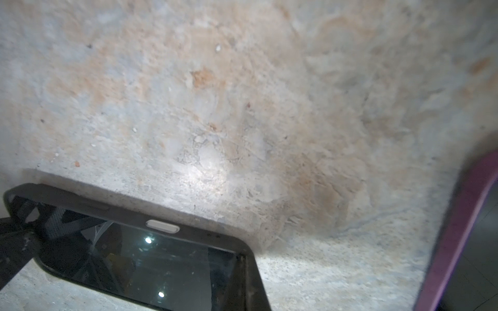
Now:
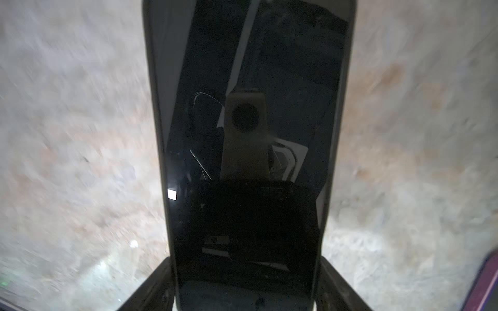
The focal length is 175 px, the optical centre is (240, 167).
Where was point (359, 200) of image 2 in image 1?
[219, 128]
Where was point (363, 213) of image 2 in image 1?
[234, 147]
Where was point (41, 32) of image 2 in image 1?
out of view
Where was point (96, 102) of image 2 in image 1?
out of view
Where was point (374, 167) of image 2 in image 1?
[216, 59]
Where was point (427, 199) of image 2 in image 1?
[328, 87]
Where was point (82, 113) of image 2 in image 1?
out of view
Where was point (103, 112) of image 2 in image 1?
out of view
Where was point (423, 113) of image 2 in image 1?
out of view
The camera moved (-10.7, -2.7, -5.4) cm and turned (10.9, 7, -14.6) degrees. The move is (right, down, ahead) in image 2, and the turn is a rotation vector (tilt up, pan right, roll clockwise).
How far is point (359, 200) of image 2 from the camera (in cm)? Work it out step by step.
In image 1: (219, 128)
Lens distortion: small
With the camera's turn undone = (219, 128) rotated by (-10.9, -7, 14.6) degrees = (204, 155)
Parallax in x = 204 − 359 = -155 px
Pixels from centre = 204 − 240 = -36 px
Depth = (focal length × move right − pixels from centre × move ahead) / parallax = (175 × (-10.7) − (-36) × (-5.4)) / (-155) = (-1872.5 − 194.4) / (-155) = -2066.9 / (-155) = 13.3 cm
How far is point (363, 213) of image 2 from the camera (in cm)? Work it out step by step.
In image 1: (234, 147)
Lens distortion: small
With the camera's turn undone = (234, 147) rotated by (-10.9, -7, 14.6) degrees = (214, 176)
Parallax in x = 214 − 363 = -149 px
Pixels from centre = 214 − 240 = -26 px
Depth = (focal length × move right − pixels from centre × move ahead) / parallax = (175 × (-10.7) − (-26) × (-5.4)) / (-149) = (-1872.5 − 140.4) / (-149) = -2012.9 / (-149) = 13.5 cm
